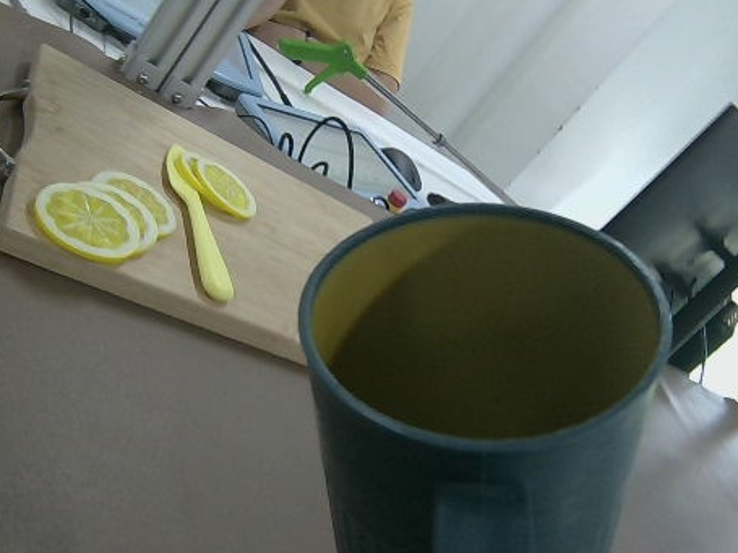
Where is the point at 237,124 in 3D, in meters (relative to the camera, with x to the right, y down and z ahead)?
(-0.125, -0.146, 0.727)

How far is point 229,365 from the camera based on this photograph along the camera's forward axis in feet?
1.53

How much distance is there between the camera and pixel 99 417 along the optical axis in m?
0.37

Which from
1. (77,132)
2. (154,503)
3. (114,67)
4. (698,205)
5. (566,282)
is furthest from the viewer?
(698,205)

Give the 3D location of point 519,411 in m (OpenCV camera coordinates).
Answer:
(0.044, 0.039, 0.217)

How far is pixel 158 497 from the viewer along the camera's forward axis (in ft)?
1.18

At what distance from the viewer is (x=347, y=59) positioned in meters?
1.31

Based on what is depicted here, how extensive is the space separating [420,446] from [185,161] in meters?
0.46

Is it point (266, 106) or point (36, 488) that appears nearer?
point (36, 488)

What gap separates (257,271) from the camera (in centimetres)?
53.4

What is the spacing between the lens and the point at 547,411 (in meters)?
0.21

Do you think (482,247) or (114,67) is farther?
(114,67)

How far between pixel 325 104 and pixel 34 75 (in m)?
0.86

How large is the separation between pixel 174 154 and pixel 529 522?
0.49 meters

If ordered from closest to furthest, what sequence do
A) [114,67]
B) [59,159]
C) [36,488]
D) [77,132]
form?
[36,488] < [59,159] < [77,132] < [114,67]

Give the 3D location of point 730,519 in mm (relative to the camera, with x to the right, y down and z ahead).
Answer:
(424, 286, 866)

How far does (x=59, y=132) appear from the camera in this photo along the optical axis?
0.50 metres

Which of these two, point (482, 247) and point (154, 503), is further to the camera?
point (154, 503)

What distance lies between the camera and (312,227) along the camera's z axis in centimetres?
64.4

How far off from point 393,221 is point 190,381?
0.886 feet

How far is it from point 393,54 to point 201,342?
1.30 meters

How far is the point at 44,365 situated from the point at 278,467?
5.27 inches

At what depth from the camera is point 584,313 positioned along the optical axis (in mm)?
192
